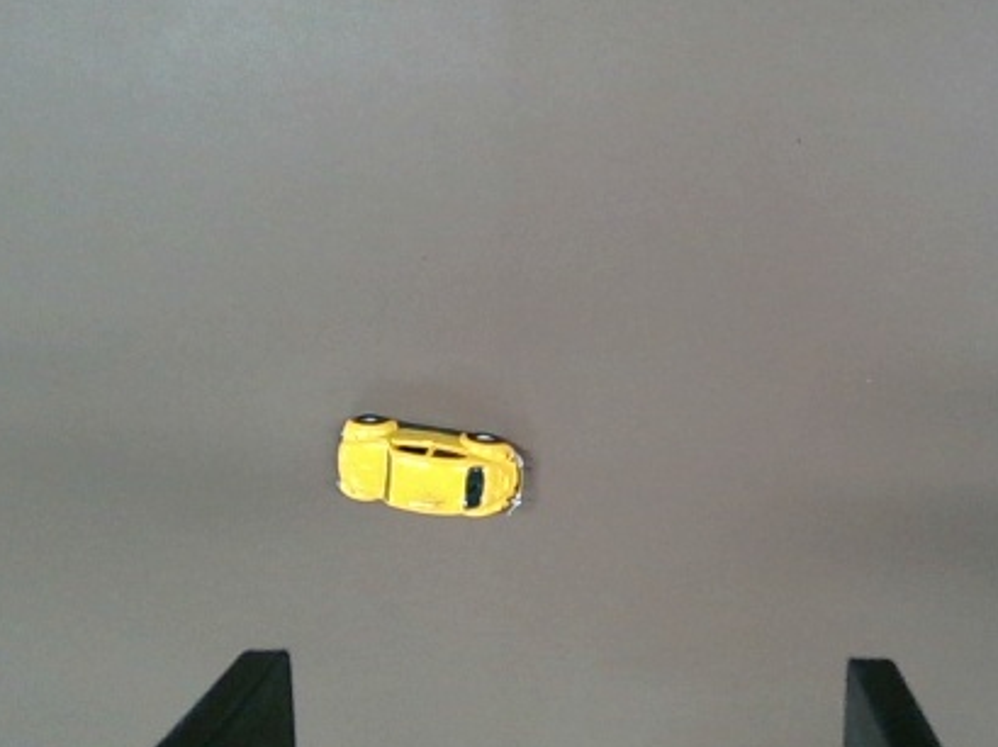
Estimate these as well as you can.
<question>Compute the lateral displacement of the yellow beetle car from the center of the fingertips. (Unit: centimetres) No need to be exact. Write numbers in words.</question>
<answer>eleven centimetres to the left</answer>
